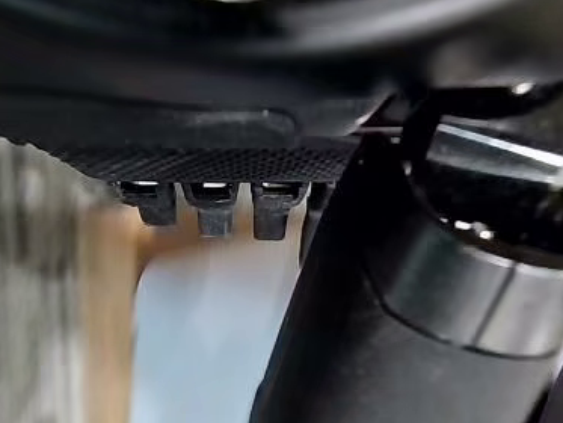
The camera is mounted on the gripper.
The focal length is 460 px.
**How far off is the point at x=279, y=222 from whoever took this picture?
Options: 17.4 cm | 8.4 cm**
17.4 cm

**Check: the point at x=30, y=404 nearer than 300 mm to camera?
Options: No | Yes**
No

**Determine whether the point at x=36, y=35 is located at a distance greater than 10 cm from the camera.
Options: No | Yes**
No

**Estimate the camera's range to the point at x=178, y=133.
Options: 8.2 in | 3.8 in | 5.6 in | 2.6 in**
2.6 in

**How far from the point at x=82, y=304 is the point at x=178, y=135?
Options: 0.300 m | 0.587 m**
0.587 m

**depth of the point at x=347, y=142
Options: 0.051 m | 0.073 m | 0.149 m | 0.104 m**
0.073 m

